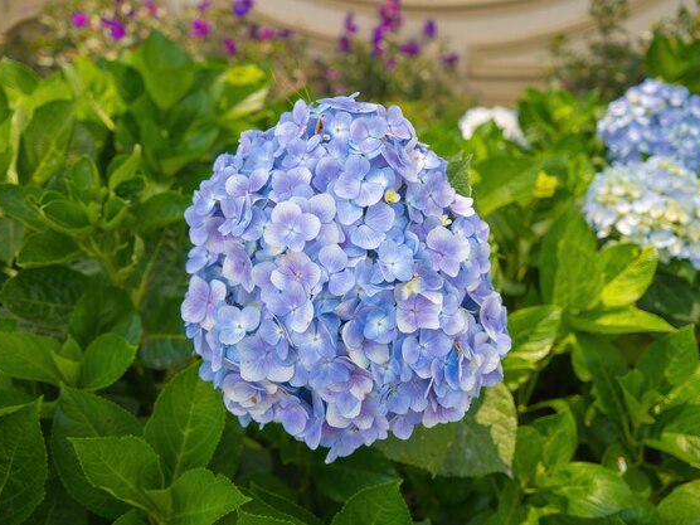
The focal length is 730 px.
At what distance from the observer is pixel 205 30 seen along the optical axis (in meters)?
4.14

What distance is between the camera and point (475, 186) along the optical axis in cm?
121

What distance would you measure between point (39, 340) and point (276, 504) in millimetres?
367

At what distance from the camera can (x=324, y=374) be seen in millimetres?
700

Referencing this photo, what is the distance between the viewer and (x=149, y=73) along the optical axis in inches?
51.5

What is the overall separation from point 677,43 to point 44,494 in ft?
5.66

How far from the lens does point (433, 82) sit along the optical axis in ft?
17.8

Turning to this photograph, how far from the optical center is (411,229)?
2.42ft

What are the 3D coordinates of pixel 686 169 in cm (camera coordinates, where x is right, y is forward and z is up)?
(68, 147, 19)

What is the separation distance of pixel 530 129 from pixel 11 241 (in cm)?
122

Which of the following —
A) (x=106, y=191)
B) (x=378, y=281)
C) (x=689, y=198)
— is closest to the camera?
(x=378, y=281)

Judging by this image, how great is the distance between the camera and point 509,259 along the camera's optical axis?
1363 mm

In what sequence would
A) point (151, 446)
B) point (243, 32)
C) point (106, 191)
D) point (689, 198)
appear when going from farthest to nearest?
point (243, 32)
point (689, 198)
point (106, 191)
point (151, 446)

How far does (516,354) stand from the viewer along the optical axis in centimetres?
102

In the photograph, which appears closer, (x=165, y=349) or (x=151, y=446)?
(x=151, y=446)

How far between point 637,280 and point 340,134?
0.63 m

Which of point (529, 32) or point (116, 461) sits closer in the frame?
point (116, 461)

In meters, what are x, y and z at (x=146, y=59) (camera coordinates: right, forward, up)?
(-0.37, 1.33, 0.37)

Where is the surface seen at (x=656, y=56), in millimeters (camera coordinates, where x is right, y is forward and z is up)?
(753, 1791, 507)

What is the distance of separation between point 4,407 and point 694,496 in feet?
2.84

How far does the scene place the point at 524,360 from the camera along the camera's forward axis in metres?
1.01

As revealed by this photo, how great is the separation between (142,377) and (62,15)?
169 inches

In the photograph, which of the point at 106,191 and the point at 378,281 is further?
the point at 106,191
